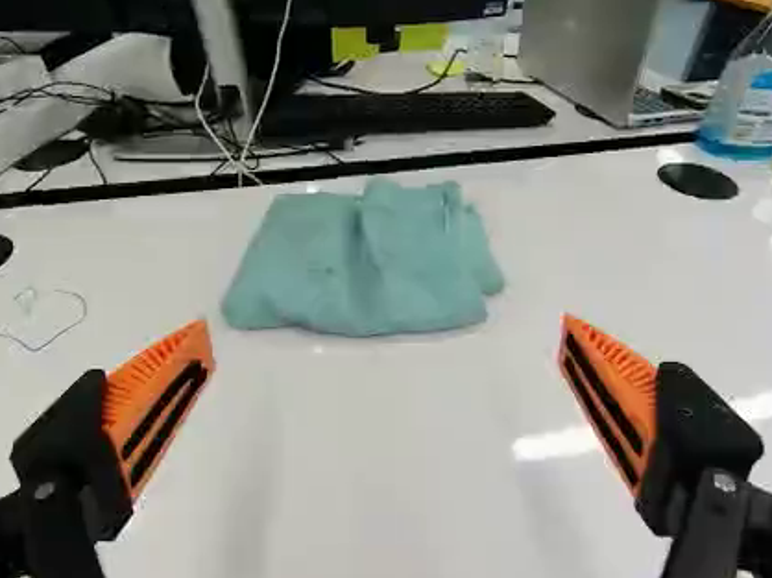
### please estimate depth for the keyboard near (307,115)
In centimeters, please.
about 62.8 cm

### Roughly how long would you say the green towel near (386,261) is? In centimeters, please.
about 23.4 cm

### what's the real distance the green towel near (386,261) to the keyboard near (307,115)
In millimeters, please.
about 322 mm

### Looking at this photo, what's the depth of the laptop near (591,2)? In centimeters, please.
about 66.1 cm

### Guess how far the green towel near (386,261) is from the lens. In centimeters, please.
about 39.5 cm

